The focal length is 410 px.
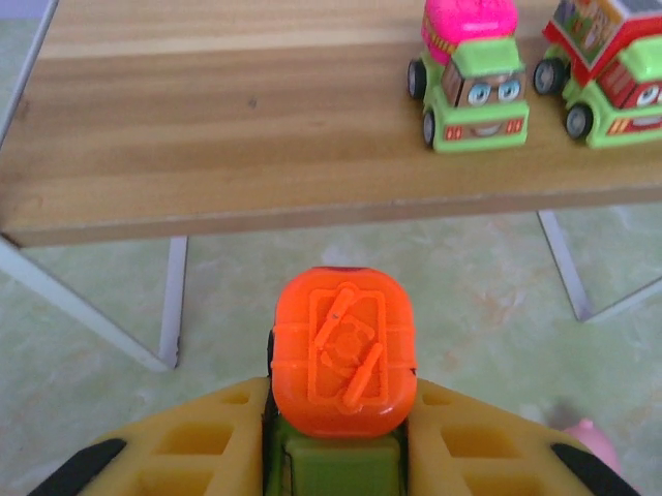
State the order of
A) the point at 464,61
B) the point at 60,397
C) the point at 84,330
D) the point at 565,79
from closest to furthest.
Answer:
the point at 464,61 < the point at 565,79 < the point at 60,397 < the point at 84,330

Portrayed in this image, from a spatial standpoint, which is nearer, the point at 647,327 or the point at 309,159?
the point at 309,159

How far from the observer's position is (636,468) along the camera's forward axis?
23.6 centimetres

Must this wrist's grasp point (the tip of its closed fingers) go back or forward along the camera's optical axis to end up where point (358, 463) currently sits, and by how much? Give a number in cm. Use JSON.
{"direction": "back", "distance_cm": 2.8}

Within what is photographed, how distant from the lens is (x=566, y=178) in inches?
5.20

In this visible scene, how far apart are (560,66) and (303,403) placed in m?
0.144

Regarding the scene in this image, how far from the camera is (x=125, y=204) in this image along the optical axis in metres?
0.125

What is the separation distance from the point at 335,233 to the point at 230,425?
9.56 inches

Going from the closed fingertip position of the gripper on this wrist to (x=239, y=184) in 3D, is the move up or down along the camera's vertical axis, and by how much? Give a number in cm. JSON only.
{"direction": "up", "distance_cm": 5.0}

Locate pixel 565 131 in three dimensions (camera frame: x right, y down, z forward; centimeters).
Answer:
(8.2, -4.1, 14.2)

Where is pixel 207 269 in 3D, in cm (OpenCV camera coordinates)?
(-8.9, 1.5, 29.1)

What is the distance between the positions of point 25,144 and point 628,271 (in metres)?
0.364

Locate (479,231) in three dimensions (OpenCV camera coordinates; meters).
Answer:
(0.114, -0.012, 0.311)

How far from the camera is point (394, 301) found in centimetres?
7.4

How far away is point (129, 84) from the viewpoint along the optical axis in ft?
0.495

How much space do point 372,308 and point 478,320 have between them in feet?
0.750

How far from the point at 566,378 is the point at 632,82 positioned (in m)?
0.204

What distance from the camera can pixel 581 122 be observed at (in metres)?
0.134

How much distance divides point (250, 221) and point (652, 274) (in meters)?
0.312

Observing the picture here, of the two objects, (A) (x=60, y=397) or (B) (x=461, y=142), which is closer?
(B) (x=461, y=142)

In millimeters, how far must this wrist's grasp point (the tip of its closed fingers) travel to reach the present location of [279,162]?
72

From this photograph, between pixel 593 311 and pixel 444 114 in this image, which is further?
pixel 593 311

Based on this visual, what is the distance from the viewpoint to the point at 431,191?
12.9cm

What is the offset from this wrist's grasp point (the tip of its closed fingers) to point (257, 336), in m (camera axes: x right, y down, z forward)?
(-0.050, 0.029, 0.174)

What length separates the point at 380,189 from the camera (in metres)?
0.129

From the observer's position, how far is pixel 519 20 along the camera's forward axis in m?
0.173

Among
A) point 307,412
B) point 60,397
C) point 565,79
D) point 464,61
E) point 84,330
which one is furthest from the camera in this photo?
point 84,330
